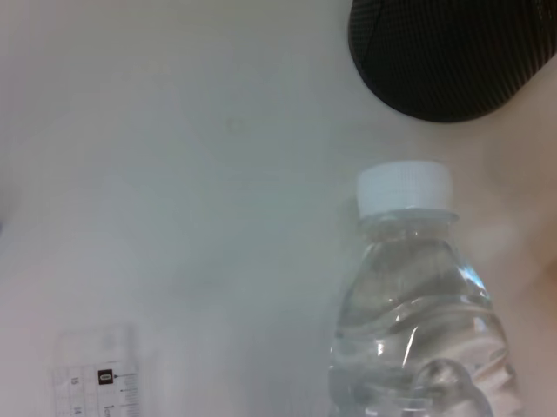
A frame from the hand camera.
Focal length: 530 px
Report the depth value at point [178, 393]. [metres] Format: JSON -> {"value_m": 0.20}
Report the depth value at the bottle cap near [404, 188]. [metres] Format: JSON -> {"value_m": 0.20}
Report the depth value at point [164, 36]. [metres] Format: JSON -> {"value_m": 0.23}
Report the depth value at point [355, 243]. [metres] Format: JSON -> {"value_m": 0.21}
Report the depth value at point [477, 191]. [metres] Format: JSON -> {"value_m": 0.22}
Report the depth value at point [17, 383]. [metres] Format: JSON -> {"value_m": 0.20}
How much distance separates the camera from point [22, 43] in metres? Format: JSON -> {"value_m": 0.23}
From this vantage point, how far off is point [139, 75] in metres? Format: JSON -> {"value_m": 0.22}
